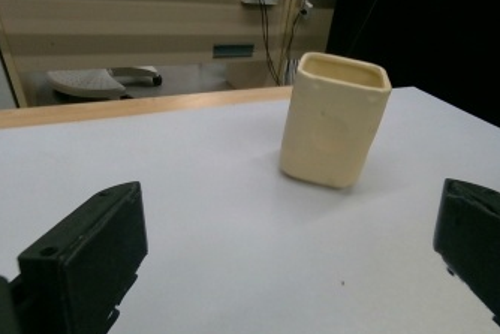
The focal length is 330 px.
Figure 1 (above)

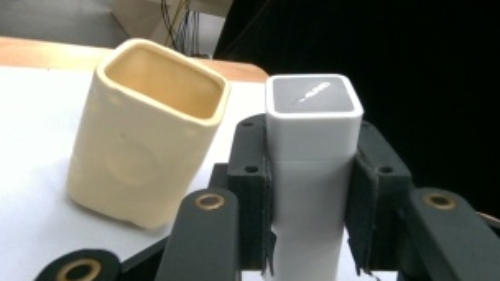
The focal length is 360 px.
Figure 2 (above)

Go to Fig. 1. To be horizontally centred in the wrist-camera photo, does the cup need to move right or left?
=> Left.
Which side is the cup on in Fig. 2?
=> Left.
